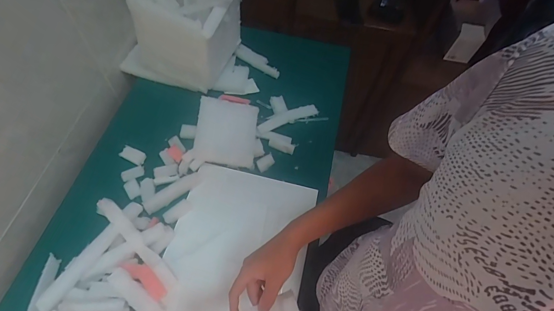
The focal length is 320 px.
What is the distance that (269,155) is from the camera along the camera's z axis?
0.81 metres

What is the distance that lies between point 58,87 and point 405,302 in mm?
802

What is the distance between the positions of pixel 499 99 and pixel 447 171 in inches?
2.57

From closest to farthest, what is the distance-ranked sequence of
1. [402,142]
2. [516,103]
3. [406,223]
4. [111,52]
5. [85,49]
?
[516,103], [406,223], [402,142], [85,49], [111,52]

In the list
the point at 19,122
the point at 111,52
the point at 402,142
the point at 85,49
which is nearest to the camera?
the point at 402,142

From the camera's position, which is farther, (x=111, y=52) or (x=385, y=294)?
(x=111, y=52)

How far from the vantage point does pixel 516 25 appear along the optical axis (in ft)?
3.48

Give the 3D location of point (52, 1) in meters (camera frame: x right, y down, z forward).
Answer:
(-0.463, -0.318, 0.655)

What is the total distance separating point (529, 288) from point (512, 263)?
0.052ft

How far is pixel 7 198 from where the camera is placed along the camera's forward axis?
632 millimetres

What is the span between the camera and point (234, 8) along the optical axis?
2.654 ft

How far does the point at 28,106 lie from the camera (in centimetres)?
65.3

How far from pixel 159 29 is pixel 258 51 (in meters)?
0.35

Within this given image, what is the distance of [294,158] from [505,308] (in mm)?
633

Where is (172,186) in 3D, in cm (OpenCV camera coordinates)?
(-24.7, 7.2, 74.9)

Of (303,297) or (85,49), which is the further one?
(85,49)

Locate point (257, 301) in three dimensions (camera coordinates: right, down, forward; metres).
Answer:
(-0.029, 0.225, 0.487)

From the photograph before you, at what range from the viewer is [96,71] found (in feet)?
2.70

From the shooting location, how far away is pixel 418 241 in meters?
0.28

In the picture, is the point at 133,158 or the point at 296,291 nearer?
the point at 296,291

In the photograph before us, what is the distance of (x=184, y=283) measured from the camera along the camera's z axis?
0.66m

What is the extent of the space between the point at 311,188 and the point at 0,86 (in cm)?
66.5

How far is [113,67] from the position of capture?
2.928 feet
